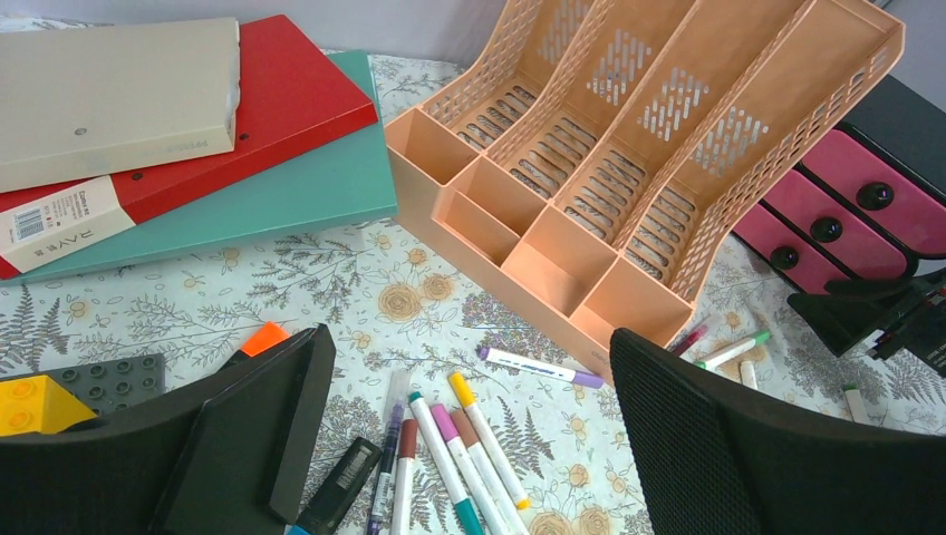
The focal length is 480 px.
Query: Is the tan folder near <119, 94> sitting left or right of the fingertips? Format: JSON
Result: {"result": "left"}
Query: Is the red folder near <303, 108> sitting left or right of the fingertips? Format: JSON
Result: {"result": "left"}
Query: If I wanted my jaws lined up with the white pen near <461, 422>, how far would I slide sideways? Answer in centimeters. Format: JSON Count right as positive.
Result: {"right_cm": -1}
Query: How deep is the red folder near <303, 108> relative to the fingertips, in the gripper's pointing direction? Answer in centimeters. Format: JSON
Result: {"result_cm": 30}
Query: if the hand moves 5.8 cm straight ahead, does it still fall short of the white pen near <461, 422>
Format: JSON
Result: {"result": true}
